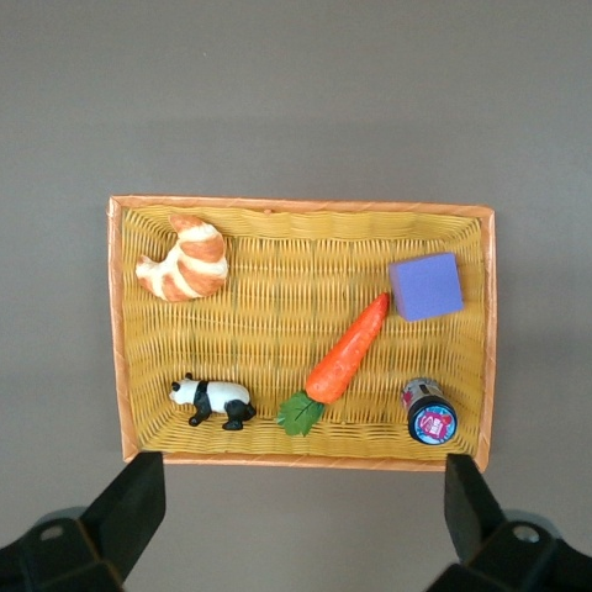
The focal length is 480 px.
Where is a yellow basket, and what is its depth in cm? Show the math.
Location: (310, 262)
Edges: (112, 327), (495, 339)
Size in pixels = √((495 − 112)² + (339 − 327)²) = 383 px
Actual size ≈ 39.6 cm
Distance = focal length × actual size / size in pixels = 480 × 39.6 / 383 = 49.6 cm
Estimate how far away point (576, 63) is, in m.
0.530
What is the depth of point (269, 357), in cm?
55.9
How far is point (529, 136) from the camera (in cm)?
53.8
